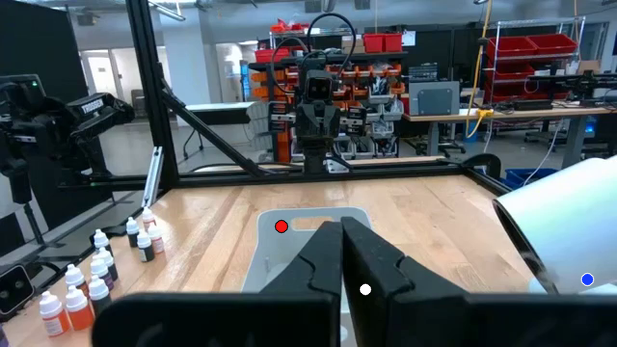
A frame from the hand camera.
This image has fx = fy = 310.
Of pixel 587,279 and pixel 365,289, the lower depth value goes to pixel 365,289.
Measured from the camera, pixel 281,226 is 0.417 m away.
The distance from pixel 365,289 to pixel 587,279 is 0.293 m.
